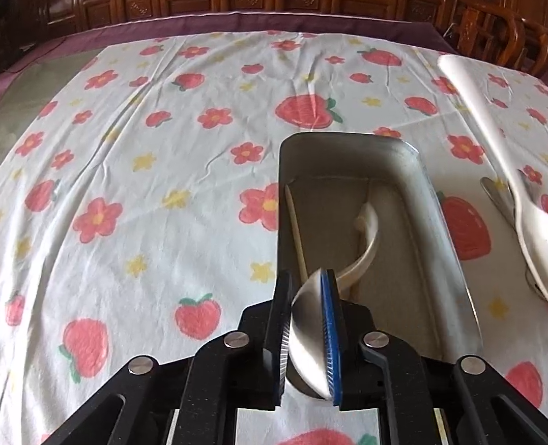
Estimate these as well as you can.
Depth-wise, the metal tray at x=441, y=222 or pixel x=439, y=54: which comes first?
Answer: the metal tray at x=441, y=222
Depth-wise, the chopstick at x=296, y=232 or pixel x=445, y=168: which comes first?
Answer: the chopstick at x=296, y=232
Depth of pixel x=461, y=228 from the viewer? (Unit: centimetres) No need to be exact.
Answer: 26cm
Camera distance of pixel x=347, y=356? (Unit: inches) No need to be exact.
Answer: 3in
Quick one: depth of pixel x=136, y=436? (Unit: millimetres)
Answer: 51mm
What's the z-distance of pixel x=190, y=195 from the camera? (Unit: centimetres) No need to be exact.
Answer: 29cm
